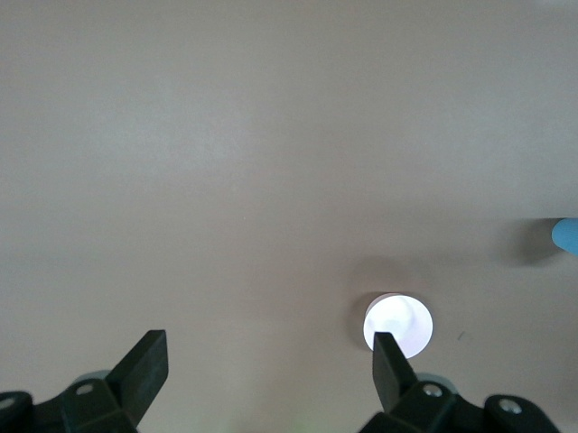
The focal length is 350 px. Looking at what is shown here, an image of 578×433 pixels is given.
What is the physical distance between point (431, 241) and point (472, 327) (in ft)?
0.611

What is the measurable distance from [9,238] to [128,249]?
22.1cm

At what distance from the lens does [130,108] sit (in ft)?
1.951

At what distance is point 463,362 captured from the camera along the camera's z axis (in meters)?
0.656

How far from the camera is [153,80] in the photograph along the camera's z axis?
58.7cm

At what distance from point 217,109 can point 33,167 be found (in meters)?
0.344

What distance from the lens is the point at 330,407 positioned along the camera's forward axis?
0.675 metres

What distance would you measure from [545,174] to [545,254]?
14.4 cm

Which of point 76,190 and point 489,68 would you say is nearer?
point 489,68

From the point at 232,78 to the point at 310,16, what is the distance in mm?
161

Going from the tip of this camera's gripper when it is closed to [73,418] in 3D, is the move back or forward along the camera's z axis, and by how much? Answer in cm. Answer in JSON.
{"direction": "back", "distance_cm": 6.9}

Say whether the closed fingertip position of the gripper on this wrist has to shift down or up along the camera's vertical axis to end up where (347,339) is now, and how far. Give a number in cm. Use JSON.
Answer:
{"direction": "down", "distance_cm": 16.1}

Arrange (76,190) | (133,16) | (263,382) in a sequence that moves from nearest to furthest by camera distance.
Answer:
(133,16) → (76,190) → (263,382)

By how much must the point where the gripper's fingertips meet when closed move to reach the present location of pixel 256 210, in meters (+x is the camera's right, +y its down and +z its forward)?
(-0.051, -0.079, 0.454)

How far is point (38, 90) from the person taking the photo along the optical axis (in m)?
0.593

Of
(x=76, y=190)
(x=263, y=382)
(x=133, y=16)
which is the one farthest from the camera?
(x=263, y=382)

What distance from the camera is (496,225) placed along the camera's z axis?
2.016ft

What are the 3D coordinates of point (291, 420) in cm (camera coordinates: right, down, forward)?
(-0.1, 39.3, 68.1)

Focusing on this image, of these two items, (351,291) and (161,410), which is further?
(161,410)

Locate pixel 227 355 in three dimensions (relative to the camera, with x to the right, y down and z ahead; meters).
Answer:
(-0.123, 0.257, 0.662)

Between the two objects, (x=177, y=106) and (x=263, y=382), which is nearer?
(x=177, y=106)

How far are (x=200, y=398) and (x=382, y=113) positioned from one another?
0.630 m

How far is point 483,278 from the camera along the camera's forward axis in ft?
2.066

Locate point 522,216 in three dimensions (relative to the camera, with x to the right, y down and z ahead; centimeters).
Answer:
(40.6, -0.6, 61.1)

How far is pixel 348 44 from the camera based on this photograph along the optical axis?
1.879 feet

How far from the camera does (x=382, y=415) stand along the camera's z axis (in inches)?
3.61

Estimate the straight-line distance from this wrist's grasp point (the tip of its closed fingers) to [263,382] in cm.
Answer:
56.4
